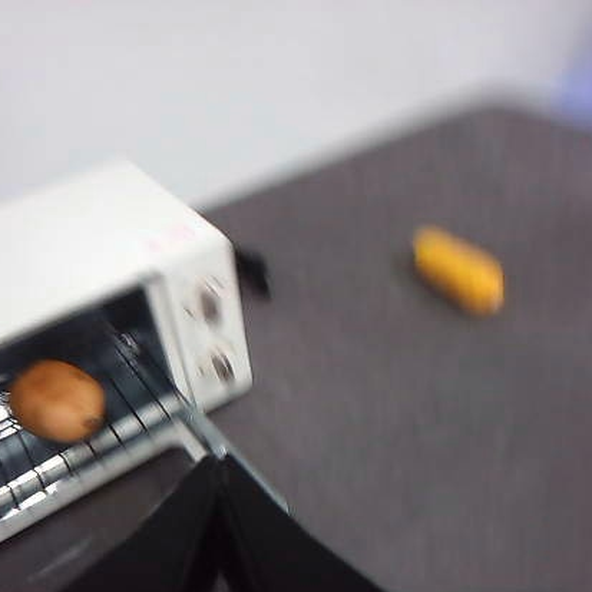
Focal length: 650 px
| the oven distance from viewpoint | 50.9 cm |
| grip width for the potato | 7.5 cm |
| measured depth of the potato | 51.9 cm |
